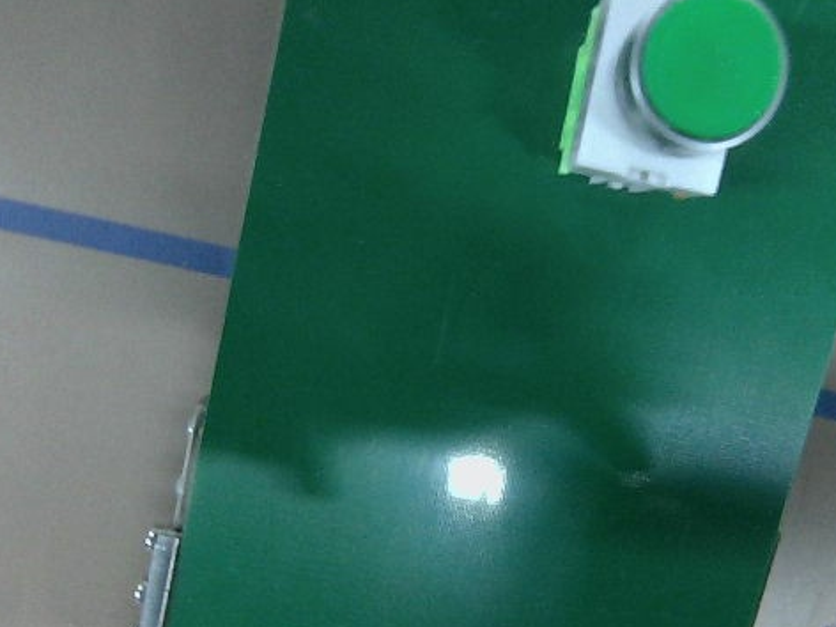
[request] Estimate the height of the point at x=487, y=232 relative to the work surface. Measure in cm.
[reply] It's 0.0 centimetres up.
